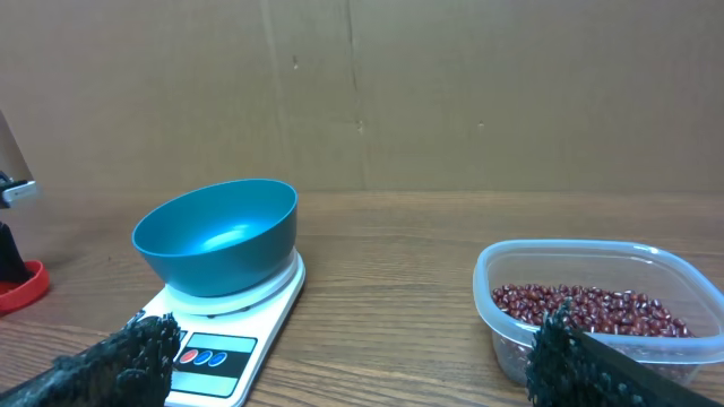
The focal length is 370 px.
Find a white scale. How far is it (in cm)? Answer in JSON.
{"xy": [232, 323], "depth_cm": 34.2}
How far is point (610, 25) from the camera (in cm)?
46.6
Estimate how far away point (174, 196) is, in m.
0.73
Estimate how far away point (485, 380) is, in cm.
28.6
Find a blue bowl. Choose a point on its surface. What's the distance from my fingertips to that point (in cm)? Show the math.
Where the fingertips would meet: at (358, 336), depth ≈ 9.5 cm
Blue bowl: at (215, 237), depth ≈ 44.9 cm
Forward = object depth − fingertip depth = 44.9 − 9.5 = 35.4 cm
Right of the fingertips ≈ -17.5 cm
Down from the fingertips ≈ 0.9 cm
Total distance = √(forward² + right² + down²) = √(35.4² + (-17.5)² + 0.9²) = 39.5 cm
